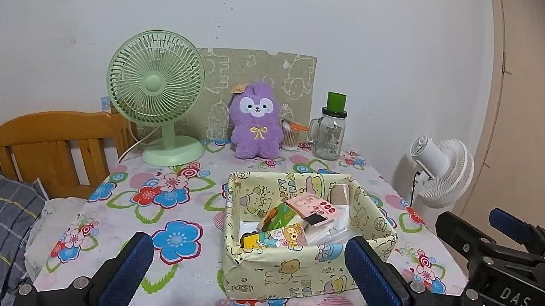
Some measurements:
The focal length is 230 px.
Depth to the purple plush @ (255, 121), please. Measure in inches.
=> around 22.9 in
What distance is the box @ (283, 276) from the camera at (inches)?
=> around 8.4 in
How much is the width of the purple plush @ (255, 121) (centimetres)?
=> around 12.5 cm
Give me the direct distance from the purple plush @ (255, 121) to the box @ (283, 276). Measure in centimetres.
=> around 43.3 cm
